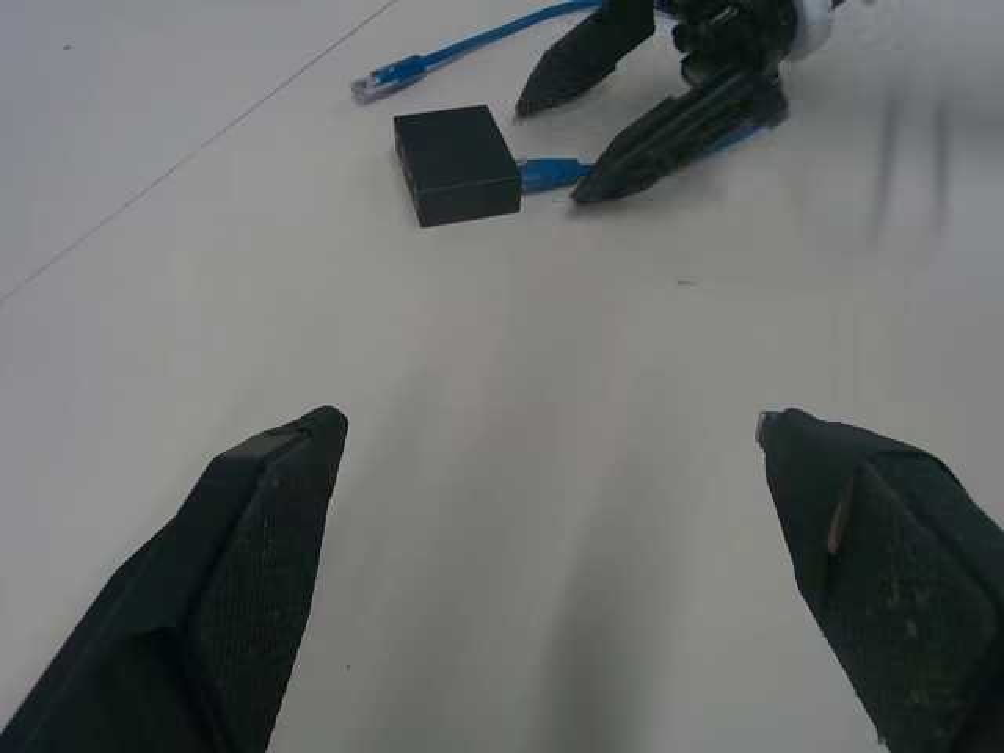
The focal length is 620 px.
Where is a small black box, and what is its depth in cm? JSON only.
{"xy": [461, 173], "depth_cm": 25.4}
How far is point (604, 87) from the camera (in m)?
0.325
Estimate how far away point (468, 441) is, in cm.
19.9
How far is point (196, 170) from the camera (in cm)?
27.6
